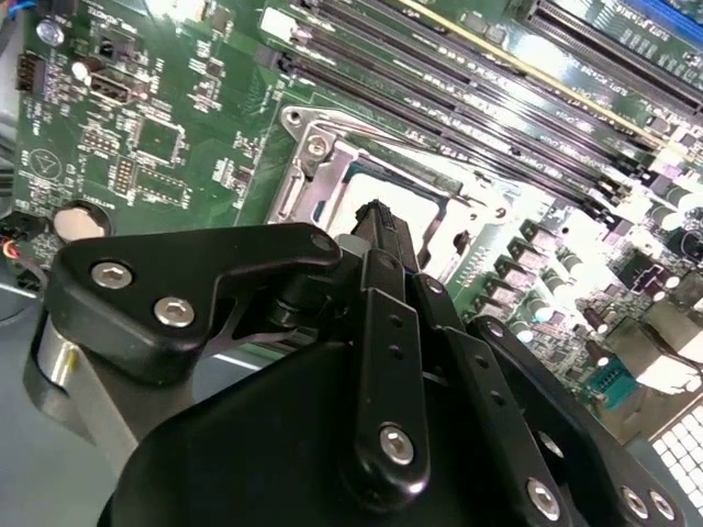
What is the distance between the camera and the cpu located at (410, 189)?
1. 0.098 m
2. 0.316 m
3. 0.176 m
3
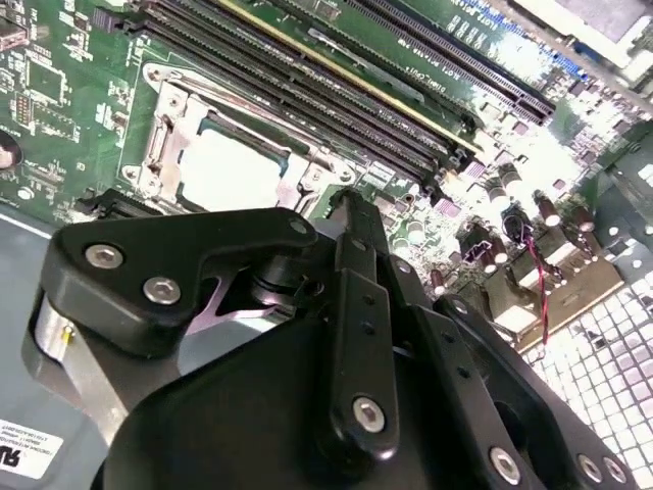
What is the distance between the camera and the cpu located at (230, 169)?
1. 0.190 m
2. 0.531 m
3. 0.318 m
1
